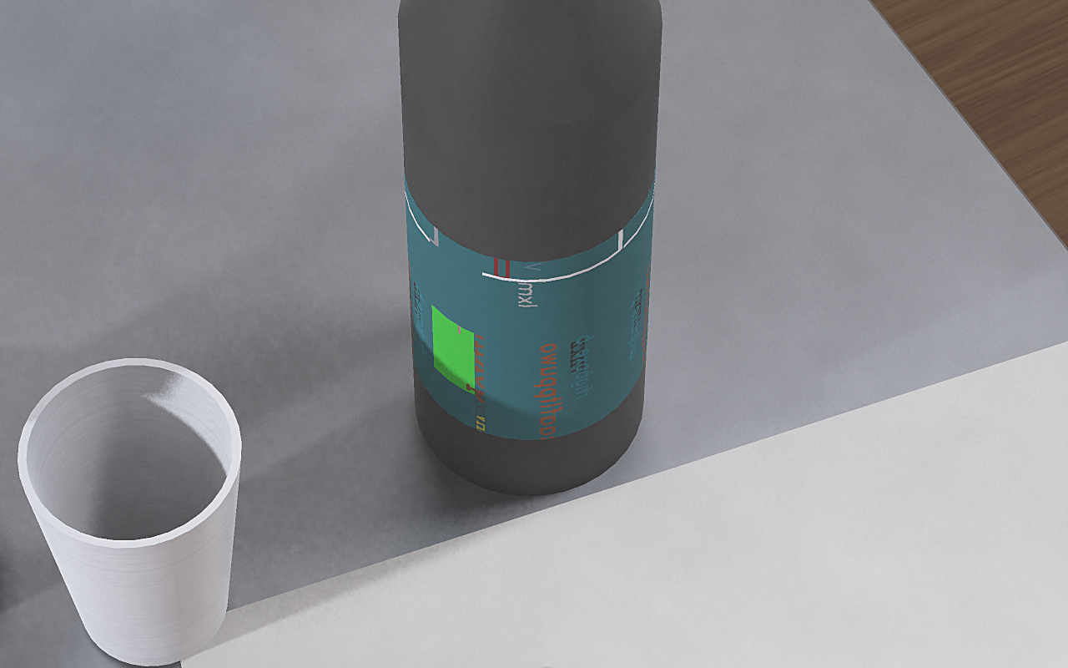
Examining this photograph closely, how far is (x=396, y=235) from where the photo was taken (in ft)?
4.91

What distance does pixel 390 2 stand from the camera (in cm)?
156.2

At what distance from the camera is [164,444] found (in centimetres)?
136.9

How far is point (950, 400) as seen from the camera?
1453 mm

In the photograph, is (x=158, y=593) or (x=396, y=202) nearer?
(x=158, y=593)

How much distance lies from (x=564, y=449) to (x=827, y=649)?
121 millimetres

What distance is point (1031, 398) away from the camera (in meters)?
1.45

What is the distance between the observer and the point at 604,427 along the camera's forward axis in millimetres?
1409

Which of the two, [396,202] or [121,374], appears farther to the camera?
[396,202]

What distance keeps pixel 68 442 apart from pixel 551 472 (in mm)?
185

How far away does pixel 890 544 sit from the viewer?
1.42 metres

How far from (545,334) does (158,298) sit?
20.6 centimetres

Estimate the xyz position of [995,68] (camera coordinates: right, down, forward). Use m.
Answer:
(0.299, -0.172, 2.456)

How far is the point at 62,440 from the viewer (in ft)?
4.42

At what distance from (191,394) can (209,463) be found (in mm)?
33

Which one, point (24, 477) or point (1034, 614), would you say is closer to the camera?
point (24, 477)

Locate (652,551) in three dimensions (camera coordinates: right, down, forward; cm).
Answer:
(4.4, 8.1, 141.6)

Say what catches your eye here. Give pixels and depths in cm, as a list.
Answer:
- cup (134, 485): 138.7 cm
